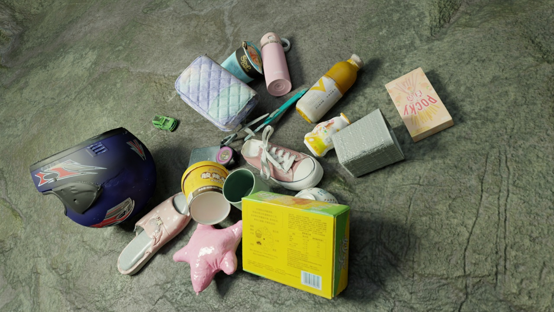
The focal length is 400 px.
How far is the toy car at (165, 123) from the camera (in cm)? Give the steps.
Opposite edges: (152, 120), (176, 125)
Physical span ≈ 7.8 cm
Span in pixels = √((176 − 152)² + (125 − 120)²) = 25 px
Depth = focal length × physical span ÷ span in pixels = 400 × 7.8 ÷ 25 = 124.8 cm
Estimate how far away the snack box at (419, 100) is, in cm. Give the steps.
Opposite edges: (403, 75), (435, 133)
Physical span ≈ 13.9 cm
Span in pixels = √((435 − 403)² + (133 − 75)²) = 66 px
Depth = focal length × physical span ÷ span in pixels = 400 × 13.9 ÷ 66 = 84.2 cm
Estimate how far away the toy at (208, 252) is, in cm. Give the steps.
Opposite edges: (198, 223), (198, 294)
Physical span ≈ 15.8 cm
Span in pixels = 294 − 223 = 71 px
Depth = focal length × physical span ÷ span in pixels = 400 × 15.8 ÷ 71 = 89.0 cm
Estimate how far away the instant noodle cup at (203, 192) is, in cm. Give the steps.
Opposite edges: (206, 160), (205, 225)
Physical span ≈ 15.0 cm
Span in pixels = √((206 − 205)² + (225 − 160)²) = 65 px
Depth = focal length × physical span ÷ span in pixels = 400 × 15.0 ÷ 65 = 92.3 cm
